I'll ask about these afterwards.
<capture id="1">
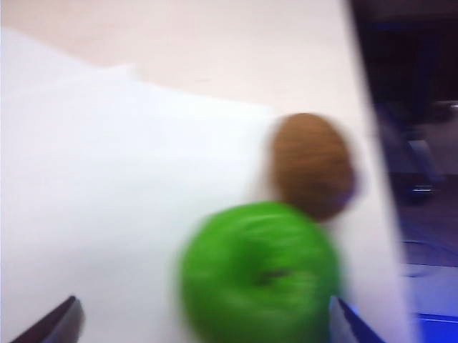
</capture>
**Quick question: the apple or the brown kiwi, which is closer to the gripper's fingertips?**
The apple.

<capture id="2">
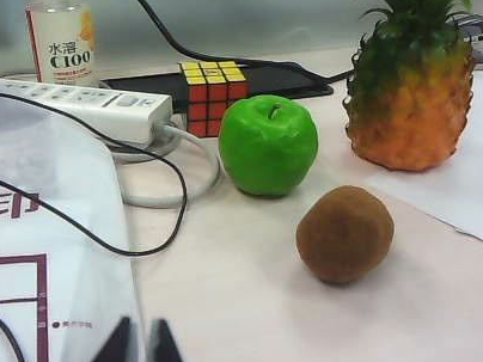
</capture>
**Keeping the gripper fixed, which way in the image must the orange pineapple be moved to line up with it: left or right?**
Left.

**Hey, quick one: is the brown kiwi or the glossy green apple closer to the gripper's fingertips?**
The brown kiwi.

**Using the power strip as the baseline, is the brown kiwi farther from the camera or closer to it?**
Closer.

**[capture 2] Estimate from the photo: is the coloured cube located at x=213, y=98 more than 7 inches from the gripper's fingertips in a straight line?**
Yes.

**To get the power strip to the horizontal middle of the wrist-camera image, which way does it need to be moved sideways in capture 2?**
Right.

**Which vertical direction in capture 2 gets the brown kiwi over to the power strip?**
Up.

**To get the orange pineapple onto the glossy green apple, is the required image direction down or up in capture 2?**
Down.

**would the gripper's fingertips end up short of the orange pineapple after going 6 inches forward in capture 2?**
Yes.

